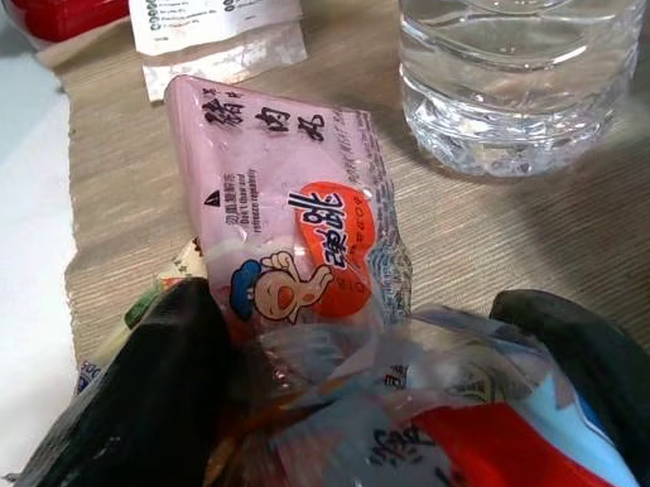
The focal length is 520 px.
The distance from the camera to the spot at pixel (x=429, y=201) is 15 centimetres.
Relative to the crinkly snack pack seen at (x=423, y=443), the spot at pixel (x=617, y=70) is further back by 7 centimetres.
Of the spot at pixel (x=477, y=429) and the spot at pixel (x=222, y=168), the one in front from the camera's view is the spot at pixel (x=477, y=429).
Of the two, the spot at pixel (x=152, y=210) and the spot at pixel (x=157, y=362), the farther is the spot at pixel (x=152, y=210).
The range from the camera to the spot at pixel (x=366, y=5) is 22 centimetres.
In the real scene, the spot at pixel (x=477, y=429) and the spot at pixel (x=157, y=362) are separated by 4 centimetres, point to point.
